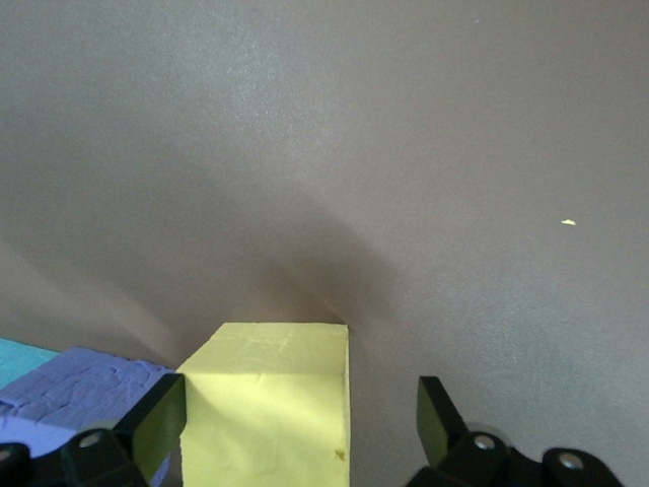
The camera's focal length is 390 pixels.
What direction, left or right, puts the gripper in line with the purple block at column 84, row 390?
Left

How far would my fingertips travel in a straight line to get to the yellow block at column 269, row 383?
3.0 cm

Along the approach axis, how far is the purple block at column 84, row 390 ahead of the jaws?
0.6 cm

